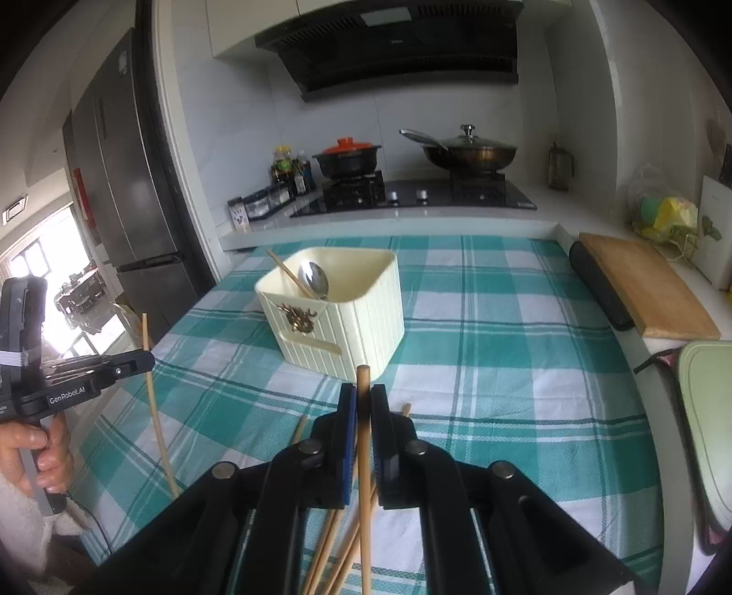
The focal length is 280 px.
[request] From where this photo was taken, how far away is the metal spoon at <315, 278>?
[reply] Its depth is about 42.3cm.
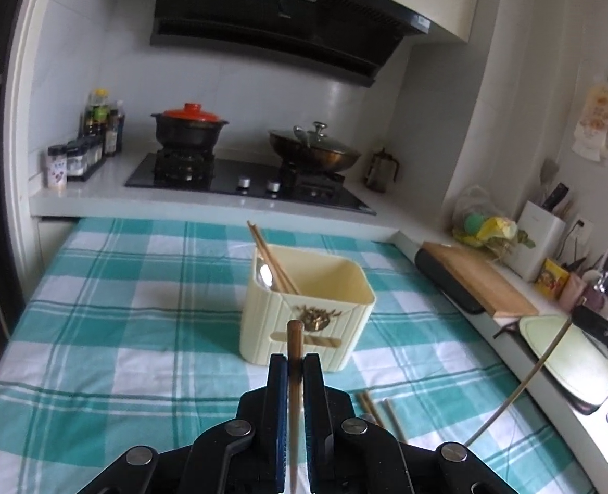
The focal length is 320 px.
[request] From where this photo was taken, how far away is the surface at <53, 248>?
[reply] Its depth is about 65.4cm.
